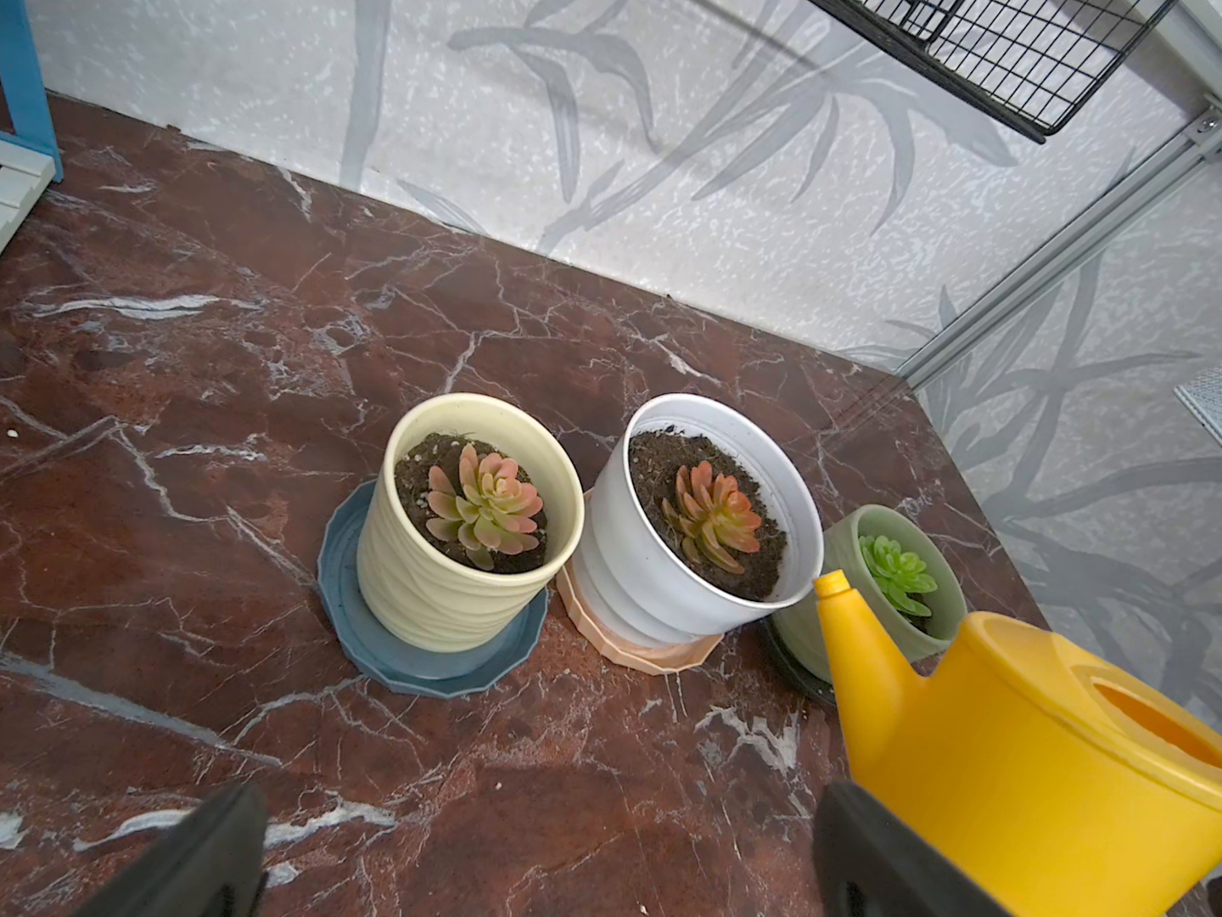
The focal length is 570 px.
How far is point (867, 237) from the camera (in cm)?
67.4
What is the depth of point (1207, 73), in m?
0.541
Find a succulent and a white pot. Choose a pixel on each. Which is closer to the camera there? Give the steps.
Succulent: pixel (715, 516), depth ~ 32.5 cm
White pot: pixel (444, 604), depth ~ 26.8 cm
Comparison: 26.8 < 32.5
Closer: white pot
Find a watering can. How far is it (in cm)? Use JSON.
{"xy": [1072, 788], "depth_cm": 19.4}
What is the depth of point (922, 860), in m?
0.075
